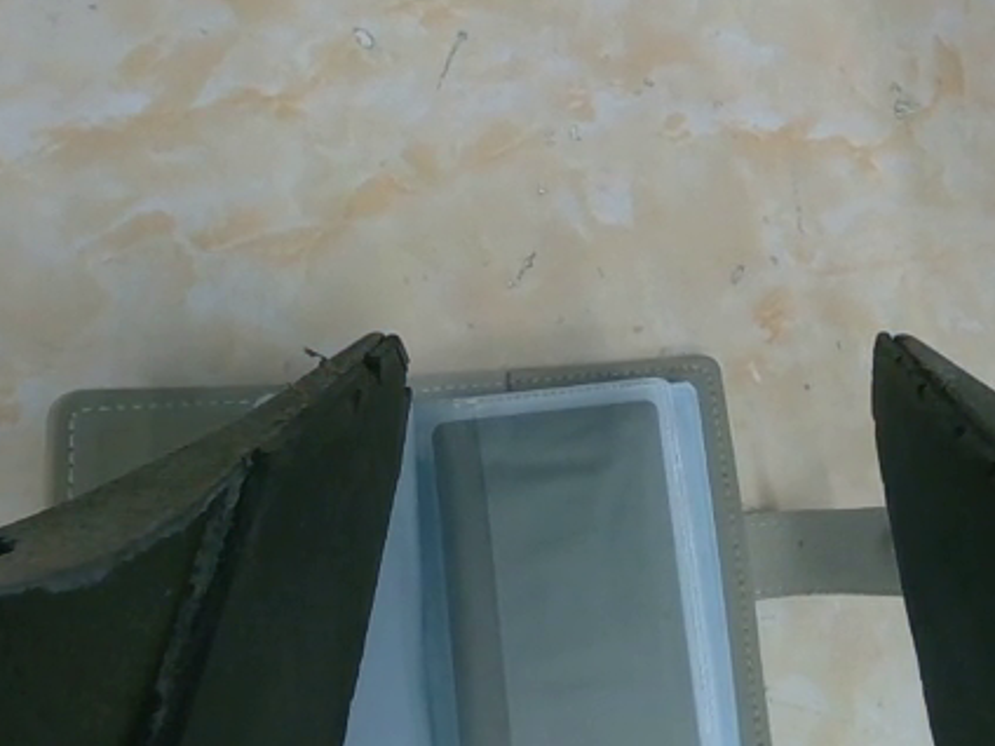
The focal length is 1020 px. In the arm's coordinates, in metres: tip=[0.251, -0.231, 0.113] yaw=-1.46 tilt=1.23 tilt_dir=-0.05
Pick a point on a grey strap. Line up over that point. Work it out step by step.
Grey strap: at (822, 552)
Spot straight below the gripper: (472, 431)
Error right in the picture ≈ 0.090 m
Error up in the picture ≈ -0.025 m
Picture right, in the arm's axes = (cos(yaw), sin(yaw)) = (cos(-1.46), sin(-1.46)) = (0.111, -0.994)
Picture up, in the arm's axes = (-sin(yaw), cos(yaw)) = (0.994, 0.111)
Move = error right × picture right + error up × picture up = 0.090 × (0.111, -0.994) + (-0.025) × (0.994, 0.111) = (-0.015, -0.092) m
Target = tip + move = (0.251, -0.231) + (-0.015, -0.092) = (0.236, -0.323) m
Distance to move = √((-0.015)² + (-0.092)²) = 0.093 m
Lined up before moving (within 0.02 m)? 0.093 ≥ 0.02, so no
